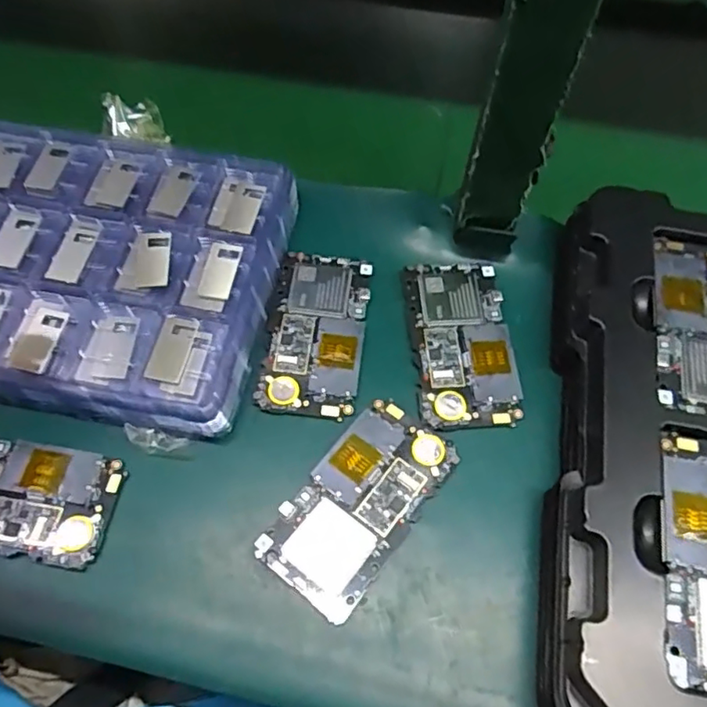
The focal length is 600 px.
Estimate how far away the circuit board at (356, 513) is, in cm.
35.6
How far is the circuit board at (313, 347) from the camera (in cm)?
41.5
